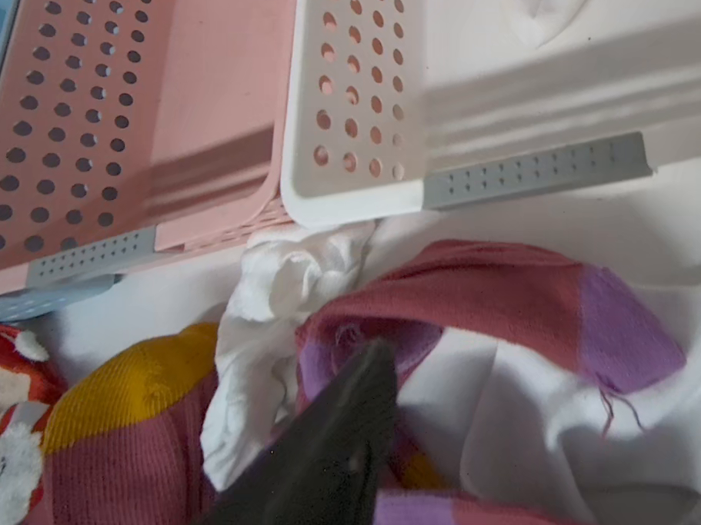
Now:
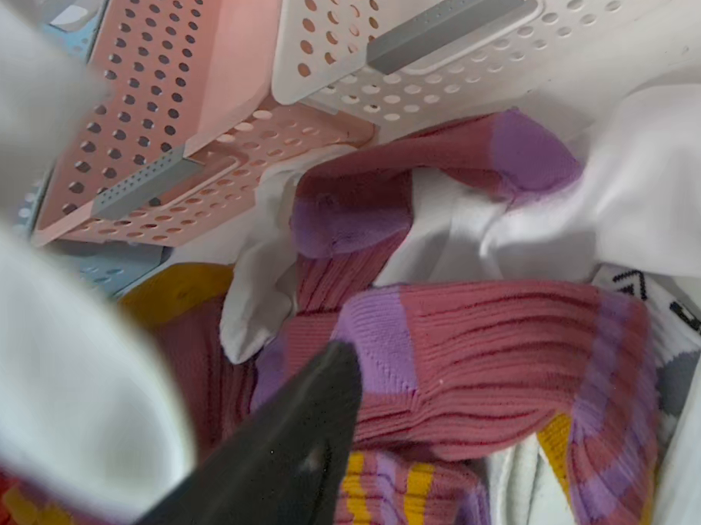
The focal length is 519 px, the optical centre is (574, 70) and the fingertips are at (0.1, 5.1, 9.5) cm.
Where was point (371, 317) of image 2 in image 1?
out of view
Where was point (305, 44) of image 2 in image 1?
[322, 115]
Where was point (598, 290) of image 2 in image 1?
out of view
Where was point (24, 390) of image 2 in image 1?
out of view
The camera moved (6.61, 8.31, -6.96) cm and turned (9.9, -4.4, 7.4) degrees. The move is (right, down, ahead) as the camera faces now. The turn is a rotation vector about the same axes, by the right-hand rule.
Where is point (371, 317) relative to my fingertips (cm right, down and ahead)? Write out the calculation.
Same point in image 1: out of view, so can't triangulate
Estimated depth ~ 22.6 cm
Right of the camera ~ -8.9 cm
Down from the camera ~ 10.1 cm
From the fingertips = (right, down, depth) - fingertips = (-8.9, 10.1, 22.6) - (0.1, 5.1, 9.5) = (-9.0, 5.0, 13.1) cm
Would the fingertips close on that exact spot? no
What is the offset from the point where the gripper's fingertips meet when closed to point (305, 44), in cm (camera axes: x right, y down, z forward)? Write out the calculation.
Same point in image 1: (322, 115)
Lens distortion: small
Without the rotation = (322, 115) rotated by (-9.9, 4.4, -7.4) degrees = (375, 234)
Shift in y = 234 - 44 = 190 px
Pixels from centre = 234 - 70 = 164 px
Depth = (focal length * move down - pixels from centre * move ahead) / shift = (519 * 8.31 - 164 * (-6.96)) / 190 = (4312.89 - (-1141.44)) / 190 = 5454.33 / 190 = 28.7 cm
Right of the camera = (x - centre x) * depth / focal length = (305 - 574) * 28.7 / 519 = -14.9 cm
Down from the camera = (y - centre y) * depth / focal length = (44 - 70) * 28.7 / 519 = -1.4 cm
From the fingertips = (right, down, depth) - fingertips = (-14.9, -1.4, 28.7) - (0.1, 5.1, 9.5) = (-15.0, -6.5, 19.2) cm
Would the fingertips close on that exact spot? no
